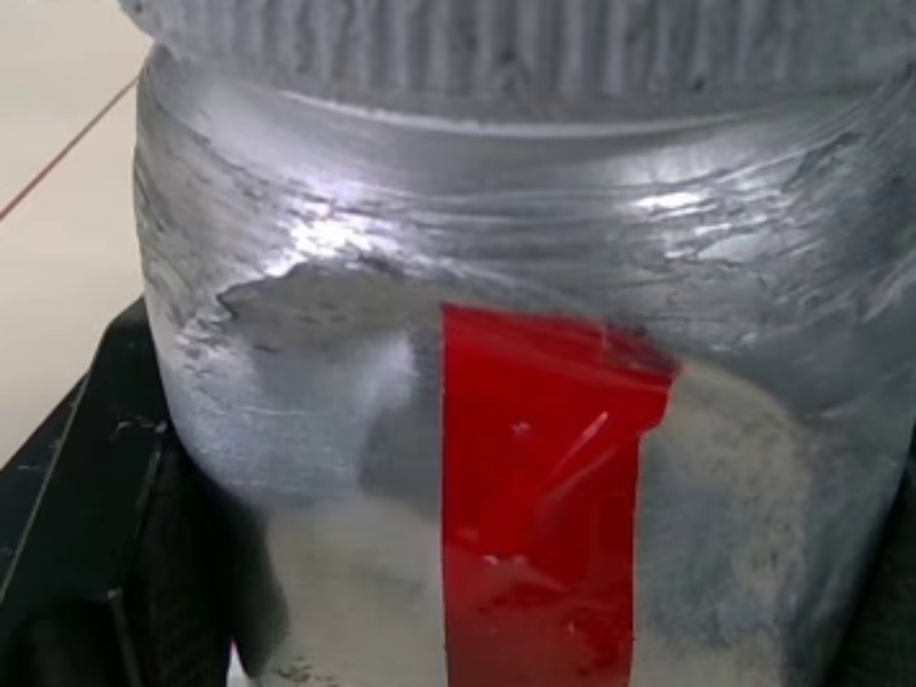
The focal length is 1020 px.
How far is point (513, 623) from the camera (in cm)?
6.1
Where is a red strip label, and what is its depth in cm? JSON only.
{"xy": [554, 402], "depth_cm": 5.4}
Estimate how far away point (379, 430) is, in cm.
5.7
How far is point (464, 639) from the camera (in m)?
0.062
